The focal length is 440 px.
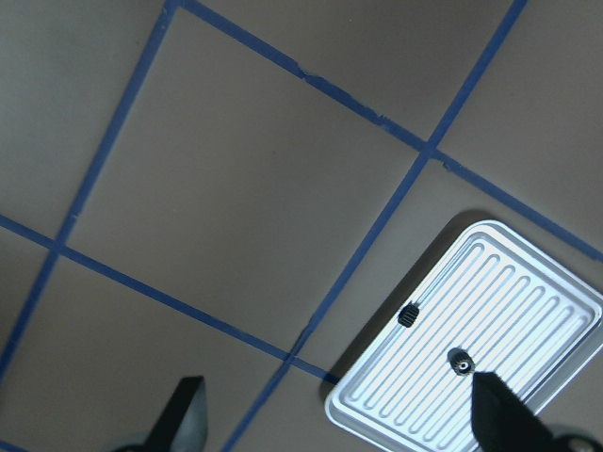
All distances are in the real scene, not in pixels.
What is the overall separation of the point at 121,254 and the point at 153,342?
9.3cm

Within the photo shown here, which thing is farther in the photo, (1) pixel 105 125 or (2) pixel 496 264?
(2) pixel 496 264

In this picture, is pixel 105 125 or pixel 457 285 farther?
pixel 457 285

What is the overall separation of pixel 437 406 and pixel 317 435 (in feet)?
0.423

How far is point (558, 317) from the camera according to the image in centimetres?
42.4

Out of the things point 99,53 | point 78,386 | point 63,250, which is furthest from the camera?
point 78,386

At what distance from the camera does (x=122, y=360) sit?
42.8 cm

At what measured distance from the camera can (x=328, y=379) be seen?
44.1 cm

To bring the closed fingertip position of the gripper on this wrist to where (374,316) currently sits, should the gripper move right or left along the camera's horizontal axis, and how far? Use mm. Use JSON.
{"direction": "right", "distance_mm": 54}

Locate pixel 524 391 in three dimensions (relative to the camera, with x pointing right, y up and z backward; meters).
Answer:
(0.225, -0.174, -0.449)

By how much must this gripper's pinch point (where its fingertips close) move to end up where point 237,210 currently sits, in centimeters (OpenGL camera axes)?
(-7.2, 7.1, -22.7)

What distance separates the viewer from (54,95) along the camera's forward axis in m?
0.353

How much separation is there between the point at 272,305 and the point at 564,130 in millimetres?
302

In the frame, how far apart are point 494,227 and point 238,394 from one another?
0.974 feet

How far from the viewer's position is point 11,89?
350mm

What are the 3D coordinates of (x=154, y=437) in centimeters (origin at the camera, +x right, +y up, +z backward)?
(-3.9, -5.4, -11.0)

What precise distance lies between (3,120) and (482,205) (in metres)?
0.416

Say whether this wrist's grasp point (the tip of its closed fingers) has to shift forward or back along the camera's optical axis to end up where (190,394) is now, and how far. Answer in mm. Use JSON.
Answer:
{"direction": "back", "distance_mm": 28}

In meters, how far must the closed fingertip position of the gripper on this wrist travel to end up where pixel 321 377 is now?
0.296

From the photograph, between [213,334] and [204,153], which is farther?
[213,334]

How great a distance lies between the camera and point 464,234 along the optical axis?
1.272 ft

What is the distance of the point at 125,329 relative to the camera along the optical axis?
0.418 metres

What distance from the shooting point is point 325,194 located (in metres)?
0.384

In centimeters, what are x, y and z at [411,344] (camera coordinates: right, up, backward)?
(10.2, -11.9, -42.8)

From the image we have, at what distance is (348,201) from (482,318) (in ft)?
0.585

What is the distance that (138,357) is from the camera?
1.403ft

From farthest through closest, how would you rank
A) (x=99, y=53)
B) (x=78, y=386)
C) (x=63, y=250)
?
(x=78, y=386)
(x=63, y=250)
(x=99, y=53)
